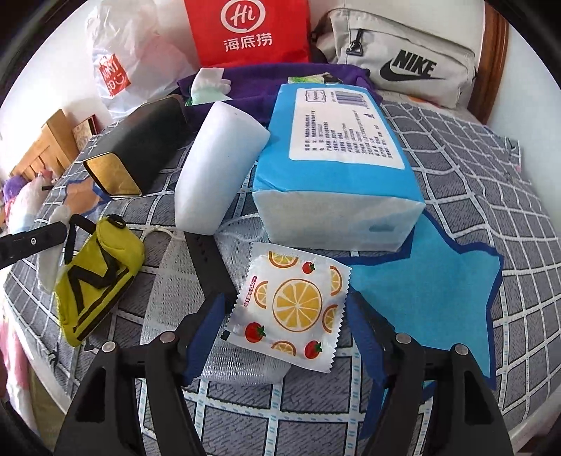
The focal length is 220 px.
<question>Straight-line distance, the fruit-print packet at (290, 309) to the blue tissue pack at (336, 168)?</question>
<answer>0.077 meters</answer>
<question>Judge whether the blue tissue pack at (336, 168) lies more than 0.2 meters away from the camera. Answer yes or no.</question>
<answer>No</answer>
<question>Depth reading at the fruit-print packet at (290, 309)?</question>
<answer>0.113 meters</answer>
<question>Where along the depth axis is the point at (110, 265), counting from the camera?</question>
<answer>0.114 meters</answer>
<question>Which object has the greater depth, the point at (384, 244) or the point at (169, 76)?</question>
<answer>The point at (169, 76)</answer>
<question>Depth to the point at (315, 232), please.</question>
<answer>0.122 meters</answer>
<question>does the point at (218, 270) sit further than 0.2 meters away from the lens
Answer yes or no.</question>
<answer>No</answer>
